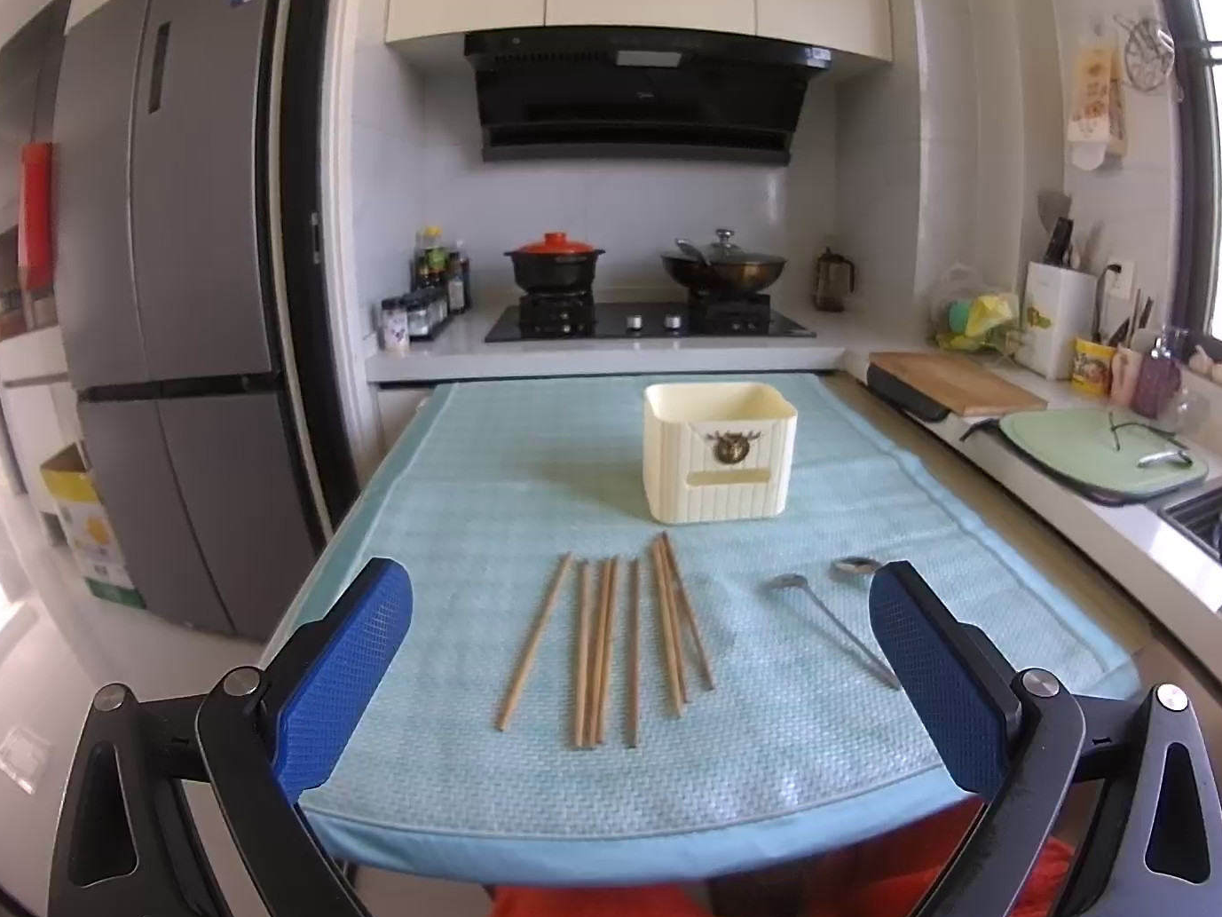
To group a napkin with the wooden board at [950, 379], which side of the photo, left or right, should it be placed on?
Answer: right
Suppose someone pokes the fridge at [180, 283] so it slides right in the picture; does it go toward the centre or away from the centre of the frame?
Answer: toward the centre
